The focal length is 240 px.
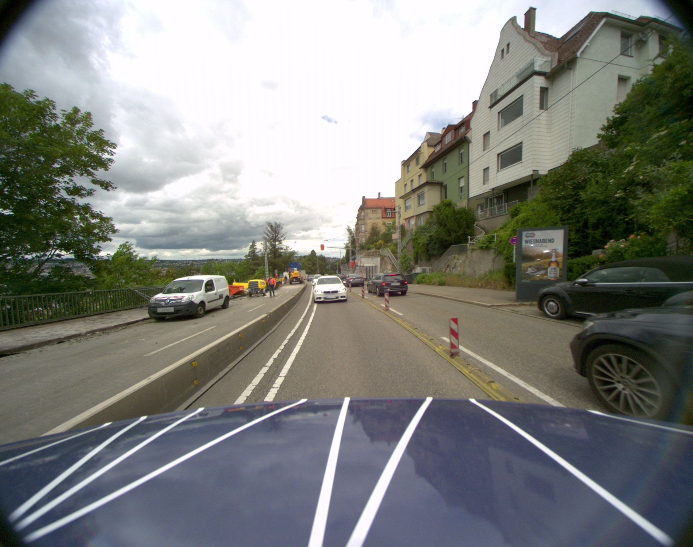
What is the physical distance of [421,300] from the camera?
12617 mm

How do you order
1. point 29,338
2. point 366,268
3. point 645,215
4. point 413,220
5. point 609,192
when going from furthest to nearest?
point 366,268, point 413,220, point 609,192, point 29,338, point 645,215

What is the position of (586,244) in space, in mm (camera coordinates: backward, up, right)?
(-11074, 1447, 10886)

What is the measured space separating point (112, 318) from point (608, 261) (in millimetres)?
19180

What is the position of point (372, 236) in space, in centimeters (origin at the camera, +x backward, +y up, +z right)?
(-5761, 939, 583)

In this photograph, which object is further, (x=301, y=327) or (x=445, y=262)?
(x=445, y=262)

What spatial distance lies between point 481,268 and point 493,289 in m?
4.05

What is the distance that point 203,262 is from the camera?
74962mm

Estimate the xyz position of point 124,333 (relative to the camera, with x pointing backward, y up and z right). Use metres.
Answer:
(-8.19, -1.95, -7.50)

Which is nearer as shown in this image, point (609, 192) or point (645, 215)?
point (645, 215)

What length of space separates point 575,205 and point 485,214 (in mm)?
11297

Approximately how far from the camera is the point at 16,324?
31.0ft

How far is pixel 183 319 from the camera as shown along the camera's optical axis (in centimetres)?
1059

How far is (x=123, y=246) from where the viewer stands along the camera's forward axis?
21.6 m

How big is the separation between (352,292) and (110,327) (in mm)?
14407

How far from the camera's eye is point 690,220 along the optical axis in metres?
4.94

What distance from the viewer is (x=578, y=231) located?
1130 centimetres

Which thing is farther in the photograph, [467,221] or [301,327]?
[467,221]

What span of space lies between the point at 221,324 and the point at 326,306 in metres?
5.09

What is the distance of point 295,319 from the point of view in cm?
925

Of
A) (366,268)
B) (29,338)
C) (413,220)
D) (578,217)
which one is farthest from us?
(366,268)

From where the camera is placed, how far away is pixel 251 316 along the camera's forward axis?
413 inches

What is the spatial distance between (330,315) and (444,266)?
1743 cm
